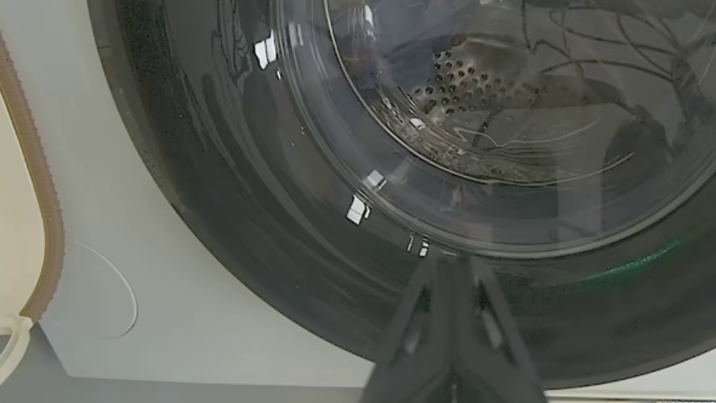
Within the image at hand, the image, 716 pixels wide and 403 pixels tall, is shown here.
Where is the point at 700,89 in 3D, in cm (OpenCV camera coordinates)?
(20.3, -6.6, 32.2)

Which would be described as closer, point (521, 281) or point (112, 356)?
point (521, 281)

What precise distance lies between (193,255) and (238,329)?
0.074 metres

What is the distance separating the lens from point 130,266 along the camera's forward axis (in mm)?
496

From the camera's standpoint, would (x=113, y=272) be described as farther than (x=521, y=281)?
Yes

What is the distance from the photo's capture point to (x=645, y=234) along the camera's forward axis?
0.348 m

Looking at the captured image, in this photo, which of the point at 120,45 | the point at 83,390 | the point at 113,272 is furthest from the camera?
the point at 83,390

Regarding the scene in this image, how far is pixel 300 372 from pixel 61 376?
259mm

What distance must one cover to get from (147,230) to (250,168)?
0.138m

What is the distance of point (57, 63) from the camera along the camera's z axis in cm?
41.6

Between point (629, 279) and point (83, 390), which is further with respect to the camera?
point (83, 390)

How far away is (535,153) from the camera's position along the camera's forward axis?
37.2cm

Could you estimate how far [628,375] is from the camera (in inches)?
14.55

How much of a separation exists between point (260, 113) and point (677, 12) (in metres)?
0.254

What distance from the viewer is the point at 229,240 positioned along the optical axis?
1.308 feet

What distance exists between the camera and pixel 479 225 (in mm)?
393

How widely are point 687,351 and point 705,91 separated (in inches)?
6.54

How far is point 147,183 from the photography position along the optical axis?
1.473 ft

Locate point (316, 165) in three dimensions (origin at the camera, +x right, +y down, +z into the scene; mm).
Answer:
(-26, -22, 386)

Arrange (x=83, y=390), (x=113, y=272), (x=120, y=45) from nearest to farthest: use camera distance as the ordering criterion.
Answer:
(x=120, y=45) < (x=113, y=272) < (x=83, y=390)

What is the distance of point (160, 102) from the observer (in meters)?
0.363

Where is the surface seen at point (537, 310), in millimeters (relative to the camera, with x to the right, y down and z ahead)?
(117, 72, 379)

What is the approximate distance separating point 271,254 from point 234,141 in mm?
78
